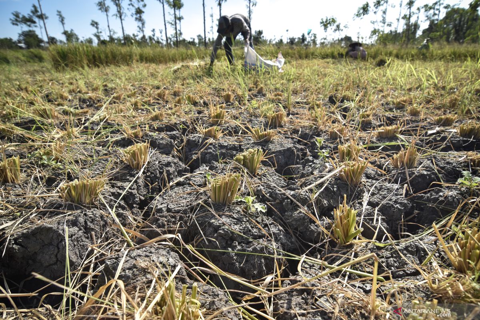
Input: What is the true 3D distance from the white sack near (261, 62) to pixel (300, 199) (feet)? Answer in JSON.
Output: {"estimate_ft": 10.8}
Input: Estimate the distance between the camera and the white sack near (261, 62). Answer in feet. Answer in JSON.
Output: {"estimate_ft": 15.0}
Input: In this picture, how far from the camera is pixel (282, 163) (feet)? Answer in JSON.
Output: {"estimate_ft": 7.5}
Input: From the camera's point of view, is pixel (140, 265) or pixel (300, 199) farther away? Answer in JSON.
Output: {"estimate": "pixel (300, 199)"}
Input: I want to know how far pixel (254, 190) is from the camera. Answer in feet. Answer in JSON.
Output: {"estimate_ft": 6.5}
